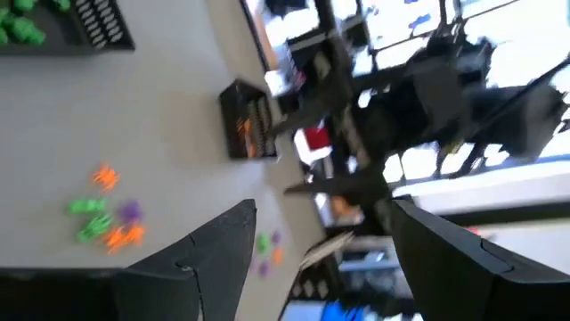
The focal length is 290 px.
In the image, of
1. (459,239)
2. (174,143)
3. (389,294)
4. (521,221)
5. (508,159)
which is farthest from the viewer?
(389,294)

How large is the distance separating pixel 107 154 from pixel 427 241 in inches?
13.87

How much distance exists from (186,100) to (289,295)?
451 millimetres

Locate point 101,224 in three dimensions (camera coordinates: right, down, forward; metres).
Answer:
(-0.198, 0.064, 0.303)

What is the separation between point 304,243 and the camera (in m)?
0.731

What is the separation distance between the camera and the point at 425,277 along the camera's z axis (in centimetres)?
8.1

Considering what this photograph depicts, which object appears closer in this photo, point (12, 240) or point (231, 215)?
point (231, 215)

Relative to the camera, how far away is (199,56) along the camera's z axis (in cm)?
51.0

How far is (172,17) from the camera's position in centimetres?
46.7

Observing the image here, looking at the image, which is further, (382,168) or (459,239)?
(382,168)

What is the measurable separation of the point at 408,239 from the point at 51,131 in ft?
1.108

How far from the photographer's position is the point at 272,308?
55.7 centimetres

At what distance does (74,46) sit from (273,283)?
0.497 meters

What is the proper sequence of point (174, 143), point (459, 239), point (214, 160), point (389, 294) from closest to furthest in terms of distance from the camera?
point (459, 239) → point (174, 143) → point (214, 160) → point (389, 294)

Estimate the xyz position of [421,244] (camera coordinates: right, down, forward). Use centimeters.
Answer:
(3.8, 2.3, 8.1)

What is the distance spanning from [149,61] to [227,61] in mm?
199

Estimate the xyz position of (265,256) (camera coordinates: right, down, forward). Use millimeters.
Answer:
(-43, 184, 571)

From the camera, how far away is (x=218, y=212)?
0.478 metres

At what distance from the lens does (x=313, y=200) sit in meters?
0.815

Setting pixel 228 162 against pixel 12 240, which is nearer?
pixel 12 240

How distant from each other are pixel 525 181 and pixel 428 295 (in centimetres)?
350.0

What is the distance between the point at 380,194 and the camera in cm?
23.5

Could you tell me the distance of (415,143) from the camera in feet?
0.790
